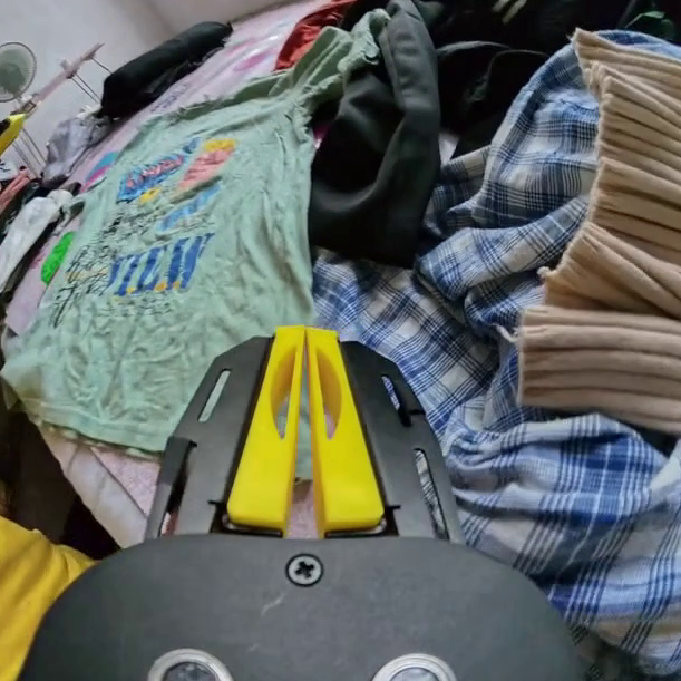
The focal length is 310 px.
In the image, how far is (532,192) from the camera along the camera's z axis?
210 millimetres

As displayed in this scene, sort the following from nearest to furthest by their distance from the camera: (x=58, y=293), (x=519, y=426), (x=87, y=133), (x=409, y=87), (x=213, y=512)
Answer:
(x=213, y=512)
(x=519, y=426)
(x=409, y=87)
(x=58, y=293)
(x=87, y=133)

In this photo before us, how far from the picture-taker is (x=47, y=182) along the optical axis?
3.237 ft

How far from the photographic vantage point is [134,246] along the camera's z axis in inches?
19.18

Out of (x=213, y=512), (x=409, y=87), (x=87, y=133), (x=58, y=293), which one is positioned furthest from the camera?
(x=87, y=133)

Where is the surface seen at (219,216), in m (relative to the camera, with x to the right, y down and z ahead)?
(-0.191, -0.199, 0.448)

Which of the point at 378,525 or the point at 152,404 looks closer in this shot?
the point at 378,525

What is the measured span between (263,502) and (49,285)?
0.86 meters

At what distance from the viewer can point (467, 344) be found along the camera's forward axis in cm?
27.0

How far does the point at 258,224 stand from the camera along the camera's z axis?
411 mm

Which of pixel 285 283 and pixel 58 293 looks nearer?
pixel 285 283

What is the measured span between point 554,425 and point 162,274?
0.51m

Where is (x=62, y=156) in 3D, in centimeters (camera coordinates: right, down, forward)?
(-140.2, -95.6, 100.5)

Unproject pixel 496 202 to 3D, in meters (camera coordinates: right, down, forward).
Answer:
(0.140, -0.118, 0.242)

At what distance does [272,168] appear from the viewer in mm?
456

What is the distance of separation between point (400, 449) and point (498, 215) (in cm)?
25.1

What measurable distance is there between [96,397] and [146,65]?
1.57m

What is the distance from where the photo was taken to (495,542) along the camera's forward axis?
134mm

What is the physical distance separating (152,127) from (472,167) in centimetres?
98.7

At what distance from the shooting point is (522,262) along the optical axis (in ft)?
0.69

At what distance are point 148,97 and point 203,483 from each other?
66.83 inches

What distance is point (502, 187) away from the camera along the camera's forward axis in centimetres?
23.2
